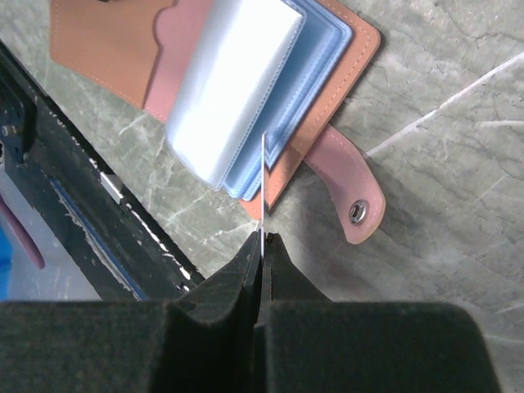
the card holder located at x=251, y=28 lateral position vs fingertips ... Left: 5mm
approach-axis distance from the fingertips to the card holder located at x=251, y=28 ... 53mm
